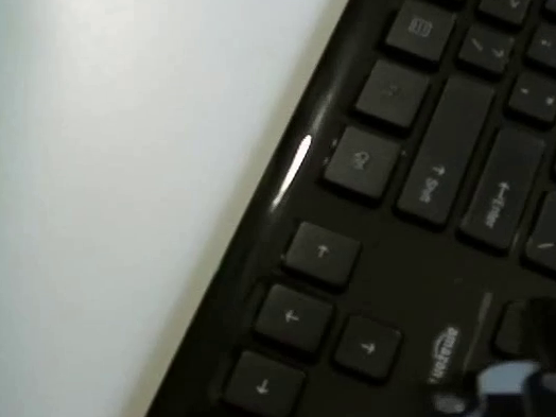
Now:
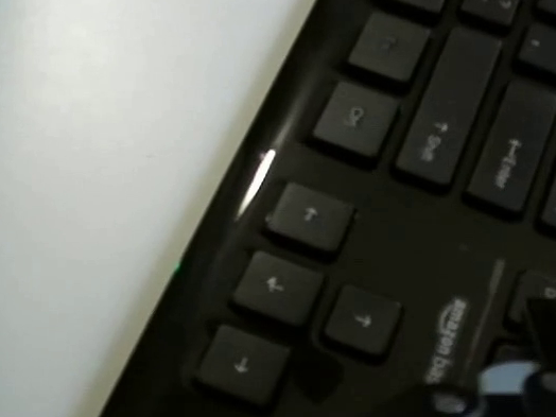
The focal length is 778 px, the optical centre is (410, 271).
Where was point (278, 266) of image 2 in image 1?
[293, 298]
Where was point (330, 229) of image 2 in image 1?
[339, 264]
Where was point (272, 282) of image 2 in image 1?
[289, 314]
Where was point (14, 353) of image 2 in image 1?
[58, 371]
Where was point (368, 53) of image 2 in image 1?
[373, 99]
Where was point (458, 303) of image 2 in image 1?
[451, 331]
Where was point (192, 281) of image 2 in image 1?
[217, 311]
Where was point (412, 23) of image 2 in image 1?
[413, 71]
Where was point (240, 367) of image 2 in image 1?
[261, 389]
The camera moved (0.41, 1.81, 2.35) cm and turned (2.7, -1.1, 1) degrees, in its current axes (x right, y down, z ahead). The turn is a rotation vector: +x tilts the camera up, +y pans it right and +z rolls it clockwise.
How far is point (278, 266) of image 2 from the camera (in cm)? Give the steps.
In image 1: (293, 298)
Lens distortion: small
With the camera's turn undone = (293, 298) rotated by (-2.7, 1.1, -1) degrees = (309, 337)
Parallax in y = 337 − 266 = 71 px
Pixels from centre = 337 − 271 = 66 px
Depth = (focal length × move down − pixels from centre × move ahead) / parallax = (778 × 1.81 − 66 × 2.35) / 71 = (1408.18 − 155.1) / 71 = 1253.08 / 71 = 17.6 cm
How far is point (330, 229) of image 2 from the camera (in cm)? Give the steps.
In image 1: (339, 264)
Lens distortion: small
With the camera's turn undone = (339, 264) rotated by (-2.7, 1.1, -1) degrees = (354, 302)
Parallax in y = 302 − 229 = 73 px
Pixels from centre = 302 − 271 = 31 px
Depth = (focal length × move down − pixels from centre × move ahead) / parallax = (778 × 1.81 − 31 × 2.35) / 73 = (1408.18 − 72.85) / 73 = 1335.33 / 73 = 18.3 cm
